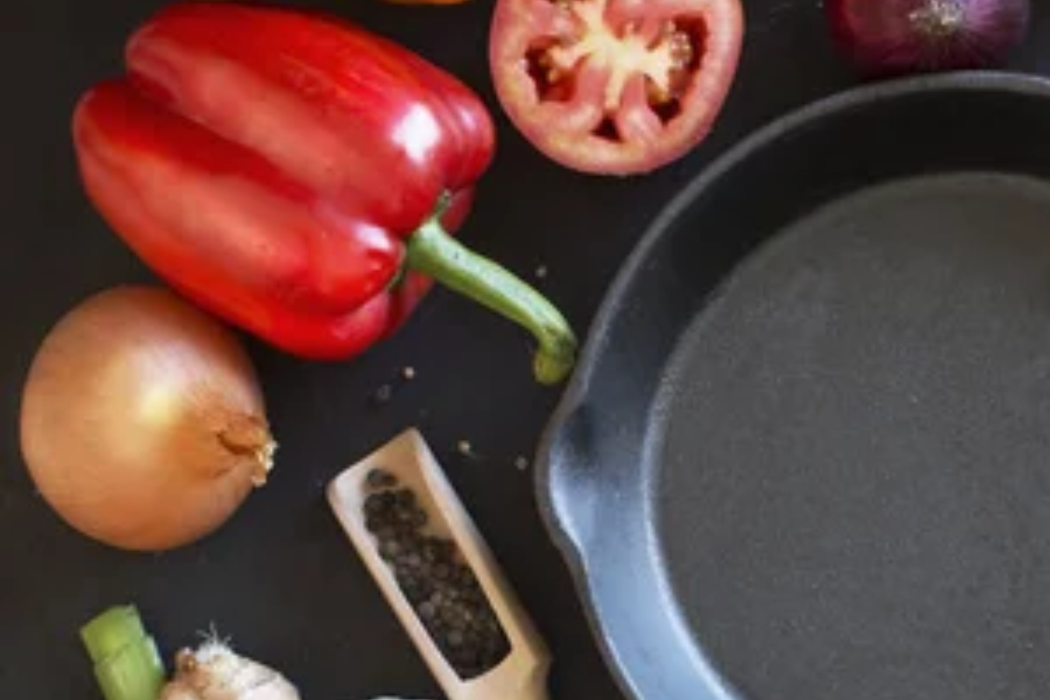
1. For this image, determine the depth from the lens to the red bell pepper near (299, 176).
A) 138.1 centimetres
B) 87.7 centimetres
B) 87.7 centimetres
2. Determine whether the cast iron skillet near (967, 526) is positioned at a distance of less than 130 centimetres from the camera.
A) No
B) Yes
B) Yes
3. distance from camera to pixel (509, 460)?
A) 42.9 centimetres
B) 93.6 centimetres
B) 93.6 centimetres
